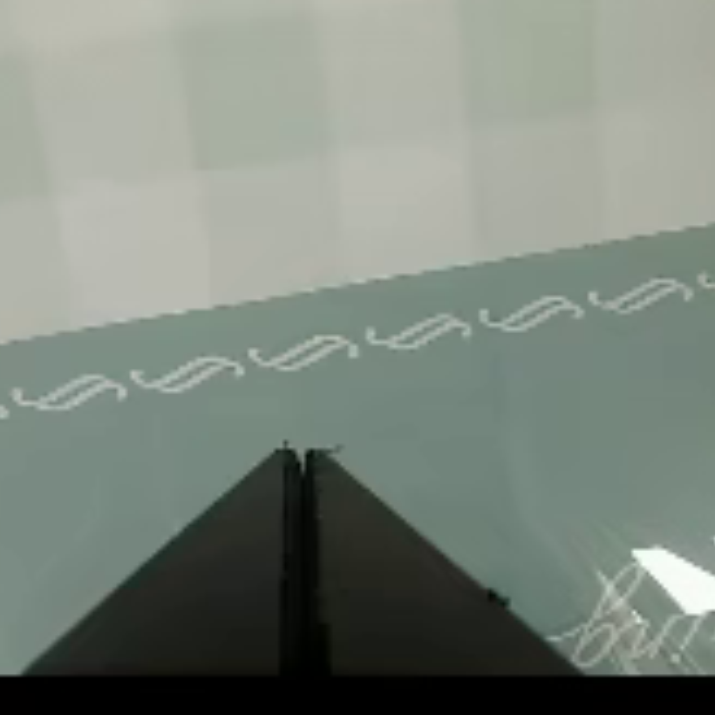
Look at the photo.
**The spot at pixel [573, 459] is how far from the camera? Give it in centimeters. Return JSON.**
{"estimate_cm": 33.9}

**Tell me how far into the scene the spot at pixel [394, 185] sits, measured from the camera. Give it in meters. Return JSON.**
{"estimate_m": 0.301}

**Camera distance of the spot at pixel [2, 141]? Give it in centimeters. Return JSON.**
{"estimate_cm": 27.8}

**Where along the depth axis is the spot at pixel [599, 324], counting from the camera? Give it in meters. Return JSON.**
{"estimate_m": 0.326}

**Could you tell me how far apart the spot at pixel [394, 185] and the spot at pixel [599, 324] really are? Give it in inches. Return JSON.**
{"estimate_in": 3.1}

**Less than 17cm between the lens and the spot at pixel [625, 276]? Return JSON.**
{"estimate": false}

